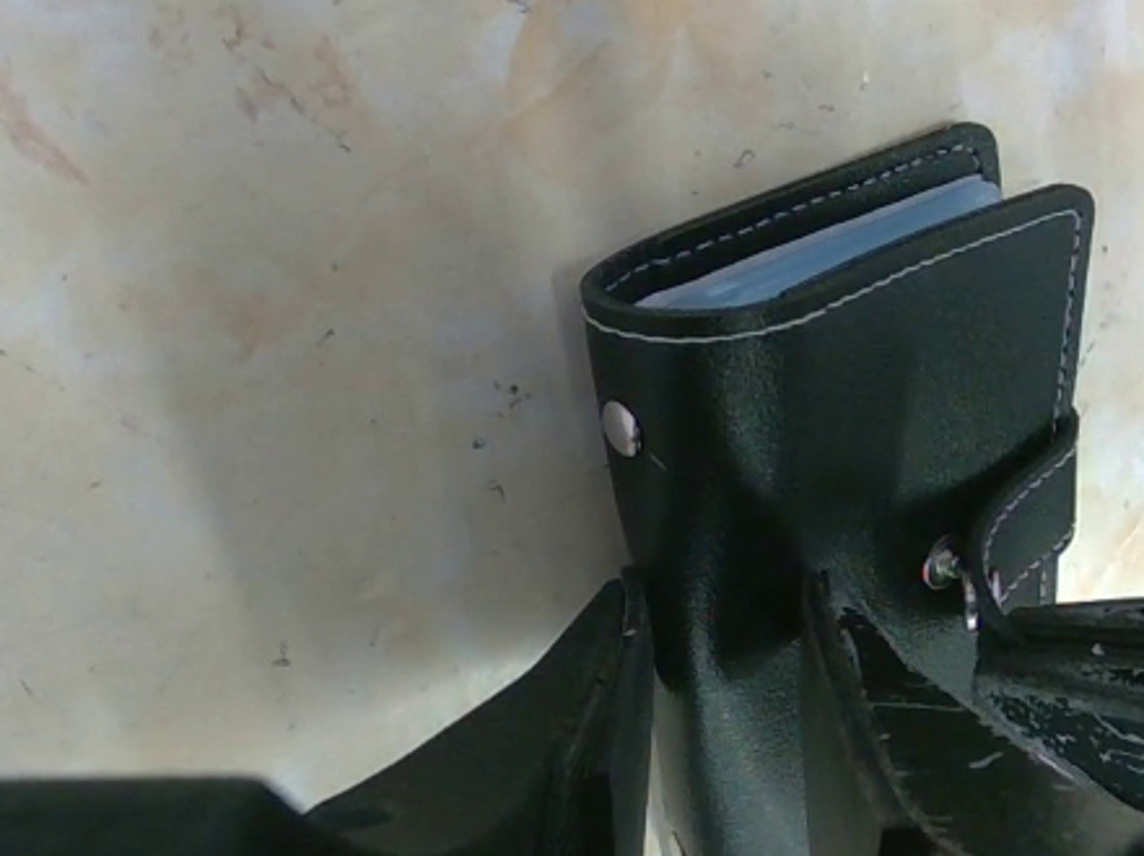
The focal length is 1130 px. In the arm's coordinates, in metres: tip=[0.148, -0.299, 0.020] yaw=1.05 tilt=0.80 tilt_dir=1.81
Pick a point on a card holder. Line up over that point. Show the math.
Card holder: pixel (836, 416)
Where the gripper would land: (721, 599)
Offset right in the picture ≈ 0.009 m
Offset up in the picture ≈ 0.026 m
Picture right, in the arm's axes = (cos(yaw), sin(yaw)) = (cos(1.05), sin(1.05)) = (0.498, 0.867)
Picture up, in the arm's axes = (-sin(yaw), cos(yaw)) = (-0.867, 0.498)
Move = offset right · picture right + offset up · picture up = 0.009 · (0.498, 0.867) + 0.026 · (-0.867, 0.498) = (-0.018, 0.021) m
New position = tip + move = (0.148, -0.299) + (-0.018, 0.021) = (0.130, -0.278) m
Length of the move = √((-0.018)² + 0.021²) = 0.028 m
Lined up before the move (within 0.02 m)? 0.028 ≥ 0.02, so no
